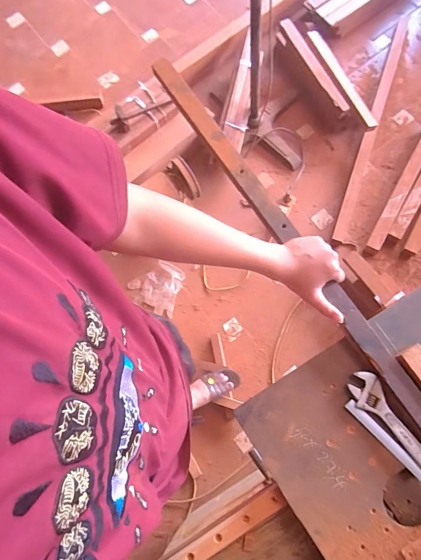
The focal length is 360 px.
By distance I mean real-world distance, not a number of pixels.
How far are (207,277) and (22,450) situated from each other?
1.38m

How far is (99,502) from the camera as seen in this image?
0.767 feet

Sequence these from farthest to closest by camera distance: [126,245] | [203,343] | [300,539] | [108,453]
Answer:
[203,343] → [300,539] → [126,245] → [108,453]

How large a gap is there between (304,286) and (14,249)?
0.40 meters

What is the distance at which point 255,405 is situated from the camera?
52.3 cm

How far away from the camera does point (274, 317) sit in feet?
4.63

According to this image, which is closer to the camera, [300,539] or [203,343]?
[300,539]

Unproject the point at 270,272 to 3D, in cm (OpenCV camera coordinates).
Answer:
(9.2, -0.4, 52.9)

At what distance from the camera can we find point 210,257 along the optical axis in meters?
0.47

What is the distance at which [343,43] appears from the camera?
1.85 metres

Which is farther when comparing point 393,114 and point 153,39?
point 153,39

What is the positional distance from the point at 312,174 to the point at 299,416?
4.375 feet

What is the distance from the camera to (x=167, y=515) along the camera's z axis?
3.995 feet

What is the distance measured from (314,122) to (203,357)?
3.907ft

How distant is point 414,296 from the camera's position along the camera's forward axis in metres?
0.56

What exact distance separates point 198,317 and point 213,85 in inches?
46.54

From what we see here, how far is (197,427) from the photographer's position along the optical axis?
129.3 centimetres

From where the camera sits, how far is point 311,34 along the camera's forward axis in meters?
1.80

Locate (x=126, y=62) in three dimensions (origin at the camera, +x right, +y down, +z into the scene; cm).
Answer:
(-39.5, -103.8, 197.7)

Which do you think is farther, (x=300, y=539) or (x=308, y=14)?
(x=308, y=14)

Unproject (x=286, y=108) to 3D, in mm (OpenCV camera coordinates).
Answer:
(367, -770, 1776)

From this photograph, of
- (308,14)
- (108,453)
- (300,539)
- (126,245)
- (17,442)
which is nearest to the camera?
(17,442)

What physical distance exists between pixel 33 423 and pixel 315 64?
1953 mm
